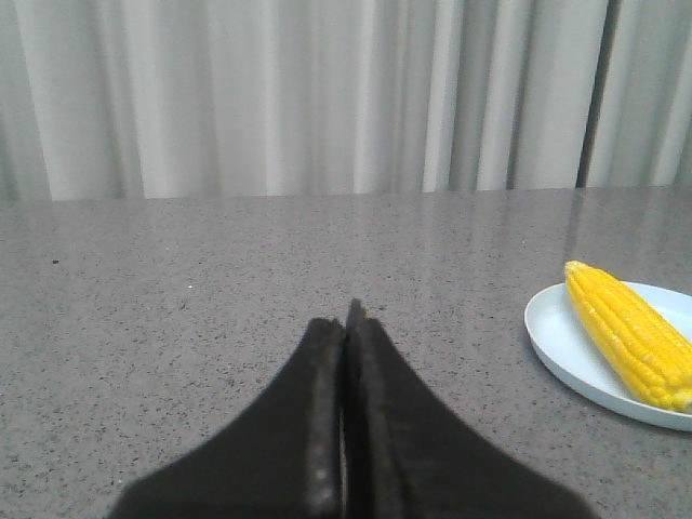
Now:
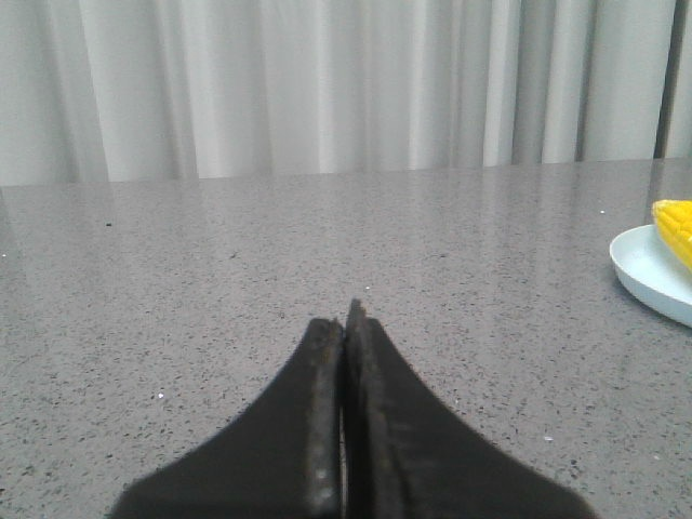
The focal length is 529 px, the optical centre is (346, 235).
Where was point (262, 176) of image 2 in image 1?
[209, 196]
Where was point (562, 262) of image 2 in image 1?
[486, 317]
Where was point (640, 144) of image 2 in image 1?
[565, 171]
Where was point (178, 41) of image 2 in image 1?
[123, 61]
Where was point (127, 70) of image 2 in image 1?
[68, 88]
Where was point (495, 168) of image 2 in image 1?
[434, 194]
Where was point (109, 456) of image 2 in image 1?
out of view
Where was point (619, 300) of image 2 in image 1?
[529, 363]
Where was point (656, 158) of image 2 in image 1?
[578, 187]
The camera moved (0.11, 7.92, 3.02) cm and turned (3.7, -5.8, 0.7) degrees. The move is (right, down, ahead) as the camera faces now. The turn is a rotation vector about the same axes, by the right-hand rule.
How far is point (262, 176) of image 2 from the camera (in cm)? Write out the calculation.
Same point in image 1: (209, 196)
Lens distortion: small
Without the rotation = (209, 196) rotated by (-3.7, 5.8, -0.7) degrees = (265, 232)
Parallax in y = 232 - 176 = 56 px
Pixels from centre = 232 - 235 = -3 px
Depth = (focal length * move down - pixels from centre * move ahead) / parallax = (529 * 7.92 - (-3) * 3.02) / 56 = (4189.68 - (-9.06)) / 56 = 4198.74 / 56 = 75.0 cm
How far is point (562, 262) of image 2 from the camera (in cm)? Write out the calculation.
Same point in image 1: (486, 317)
Lens distortion: small
Without the rotation = (486, 317) rotated by (-3.7, 5.8, -0.7) degrees = (549, 354)
Parallax in y = 354 - 262 = 92 px
Pixels from centre = 354 - 235 = 119 px
Depth = (focal length * move down - pixels from centre * move ahead) / parallax = (529 * 7.92 - 119 * 3.02) / 92 = (4189.68 - 359.38) / 92 = 3830.3 / 92 = 41.6 cm
